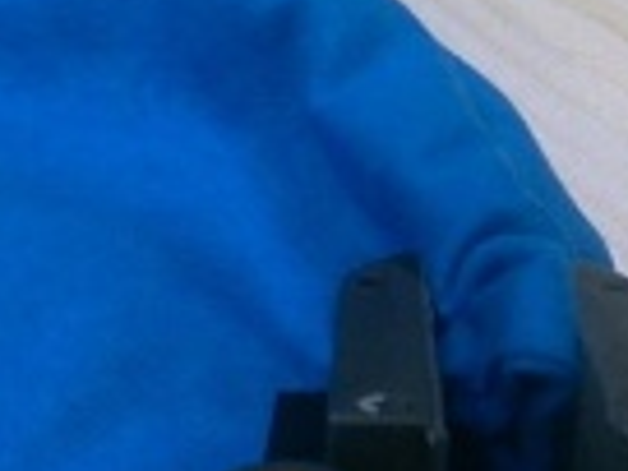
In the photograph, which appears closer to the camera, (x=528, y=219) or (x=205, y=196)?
(x=528, y=219)

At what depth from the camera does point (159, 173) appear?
0.118m

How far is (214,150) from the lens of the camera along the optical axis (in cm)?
12.0

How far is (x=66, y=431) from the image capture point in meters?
0.094

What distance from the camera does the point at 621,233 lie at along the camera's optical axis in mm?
130

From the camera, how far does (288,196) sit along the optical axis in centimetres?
11.1

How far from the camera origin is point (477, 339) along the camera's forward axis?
8.6cm

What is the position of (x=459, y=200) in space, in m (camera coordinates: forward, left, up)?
(0.095, -0.014, 0.003)

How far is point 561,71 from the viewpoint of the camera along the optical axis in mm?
148

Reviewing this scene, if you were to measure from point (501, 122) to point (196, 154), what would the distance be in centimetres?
3.6

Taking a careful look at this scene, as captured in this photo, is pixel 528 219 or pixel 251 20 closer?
pixel 528 219

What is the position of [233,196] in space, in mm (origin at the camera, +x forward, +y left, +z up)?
(114, 9, 4)

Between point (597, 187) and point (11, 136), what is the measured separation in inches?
2.99

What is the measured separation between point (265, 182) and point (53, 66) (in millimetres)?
38

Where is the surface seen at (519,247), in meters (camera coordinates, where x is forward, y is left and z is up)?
(0.090, -0.019, -0.001)

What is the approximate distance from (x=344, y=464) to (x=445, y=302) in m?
0.026

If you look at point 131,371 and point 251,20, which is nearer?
point 131,371

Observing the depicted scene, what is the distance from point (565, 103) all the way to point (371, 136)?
0.173 ft

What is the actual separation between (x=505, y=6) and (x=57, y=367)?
9.3cm

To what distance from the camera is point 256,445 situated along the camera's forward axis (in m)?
0.094

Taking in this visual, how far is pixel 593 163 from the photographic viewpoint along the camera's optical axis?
0.449ft
